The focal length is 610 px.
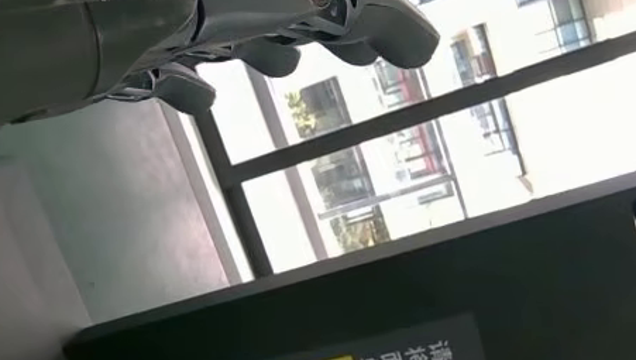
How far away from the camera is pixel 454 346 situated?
0.40 m

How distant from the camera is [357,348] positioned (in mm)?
416

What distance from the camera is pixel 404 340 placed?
0.41m

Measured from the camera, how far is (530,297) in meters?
0.39

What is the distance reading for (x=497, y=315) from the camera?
0.40 metres

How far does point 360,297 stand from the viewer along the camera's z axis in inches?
16.19

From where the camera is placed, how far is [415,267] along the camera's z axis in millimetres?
401

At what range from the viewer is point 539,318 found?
391mm
